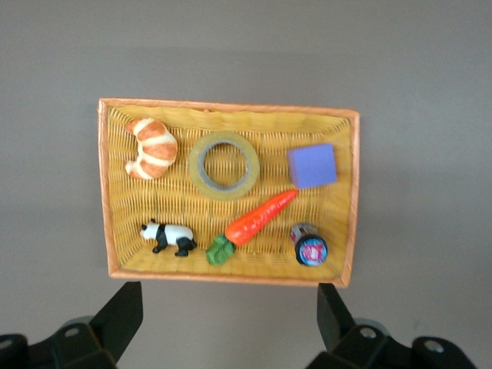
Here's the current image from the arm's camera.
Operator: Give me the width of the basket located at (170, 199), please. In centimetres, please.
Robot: Approximately 28.1 cm.
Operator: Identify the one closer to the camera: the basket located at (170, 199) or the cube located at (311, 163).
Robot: The cube.
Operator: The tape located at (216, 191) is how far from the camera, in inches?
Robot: Approximately 18.7 in.
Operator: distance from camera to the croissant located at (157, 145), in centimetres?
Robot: Approximately 46.3 cm.
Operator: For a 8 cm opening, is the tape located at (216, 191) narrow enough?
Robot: No.
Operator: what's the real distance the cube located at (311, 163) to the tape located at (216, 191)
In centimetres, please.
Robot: Approximately 15.5 cm.
